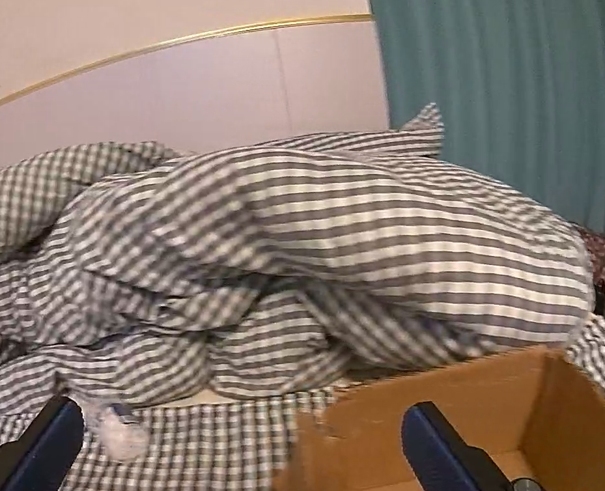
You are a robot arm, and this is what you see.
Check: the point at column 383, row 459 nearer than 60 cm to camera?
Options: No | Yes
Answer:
Yes
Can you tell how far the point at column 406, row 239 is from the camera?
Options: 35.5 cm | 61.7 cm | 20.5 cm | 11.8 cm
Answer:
35.5 cm
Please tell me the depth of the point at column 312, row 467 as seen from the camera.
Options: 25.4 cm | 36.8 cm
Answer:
25.4 cm
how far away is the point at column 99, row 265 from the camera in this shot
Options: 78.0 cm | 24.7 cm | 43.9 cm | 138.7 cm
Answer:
43.9 cm
